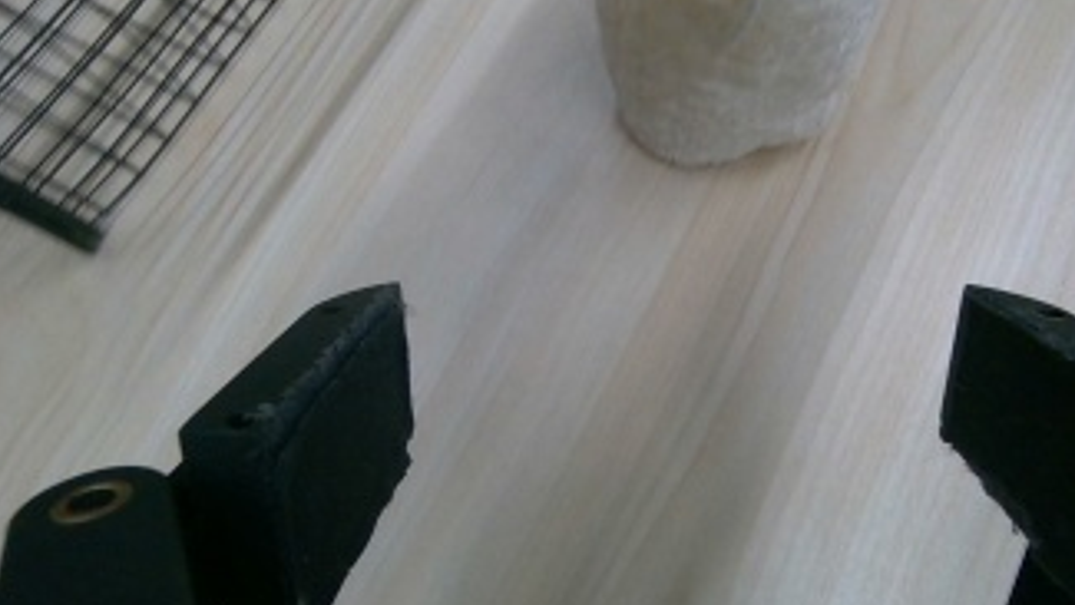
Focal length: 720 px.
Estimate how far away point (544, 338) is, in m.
0.185
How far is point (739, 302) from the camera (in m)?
0.186
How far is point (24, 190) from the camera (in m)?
0.195
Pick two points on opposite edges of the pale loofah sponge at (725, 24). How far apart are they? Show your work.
Real span ≈ 5.6 cm
Edge pixels: (600, 24), (874, 24)
Span in pixels = 874 − 600 = 274 px
